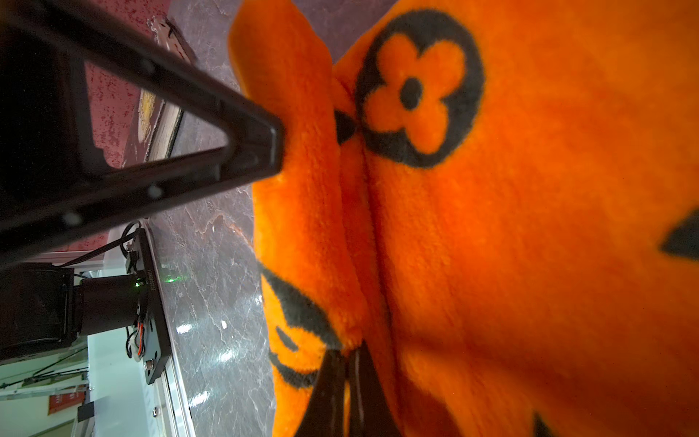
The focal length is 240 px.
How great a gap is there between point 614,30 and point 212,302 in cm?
27.9

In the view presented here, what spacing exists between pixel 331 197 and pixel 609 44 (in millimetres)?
81

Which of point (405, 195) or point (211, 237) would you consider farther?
point (211, 237)

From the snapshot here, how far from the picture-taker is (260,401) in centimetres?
17.3

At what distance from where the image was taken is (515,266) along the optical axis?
0.071 m

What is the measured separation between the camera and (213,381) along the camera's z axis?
0.218 metres

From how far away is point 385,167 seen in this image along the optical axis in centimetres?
10.0

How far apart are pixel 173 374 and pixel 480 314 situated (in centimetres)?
34.2

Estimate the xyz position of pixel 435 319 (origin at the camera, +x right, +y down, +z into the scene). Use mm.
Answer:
(31, 33, 85)

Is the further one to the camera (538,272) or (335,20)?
(335,20)

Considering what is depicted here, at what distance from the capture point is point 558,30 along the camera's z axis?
6.7cm

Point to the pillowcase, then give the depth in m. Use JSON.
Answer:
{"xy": [530, 226], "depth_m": 0.069}

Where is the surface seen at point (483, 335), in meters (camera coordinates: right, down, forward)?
(0.043, 0.035, 0.076)

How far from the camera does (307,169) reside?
0.077m

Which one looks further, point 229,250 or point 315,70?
point 229,250

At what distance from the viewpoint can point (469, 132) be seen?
0.264 feet

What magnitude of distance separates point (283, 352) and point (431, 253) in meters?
0.062

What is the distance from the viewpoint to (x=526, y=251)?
0.227ft
